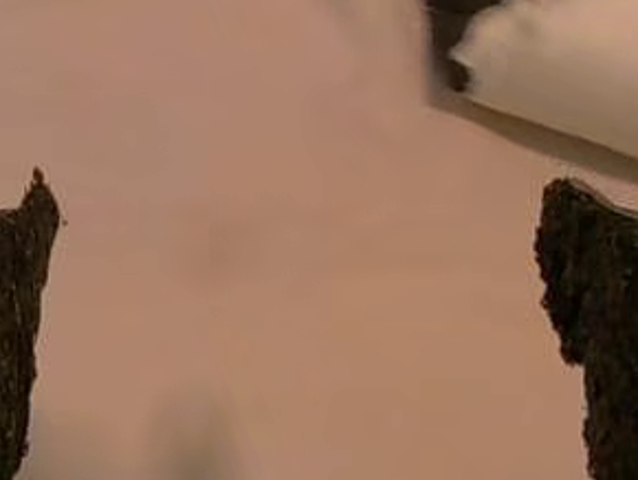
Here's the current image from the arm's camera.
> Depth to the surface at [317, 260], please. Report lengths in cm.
roughly 37.5cm
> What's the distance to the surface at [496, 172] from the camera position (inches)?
roughly 15.7in
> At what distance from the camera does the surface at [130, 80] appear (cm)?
roughly 39.4cm
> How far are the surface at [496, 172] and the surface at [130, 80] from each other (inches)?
roughly 6.5in
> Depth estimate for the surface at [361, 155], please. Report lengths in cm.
roughly 39.5cm
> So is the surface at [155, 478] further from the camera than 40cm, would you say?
no
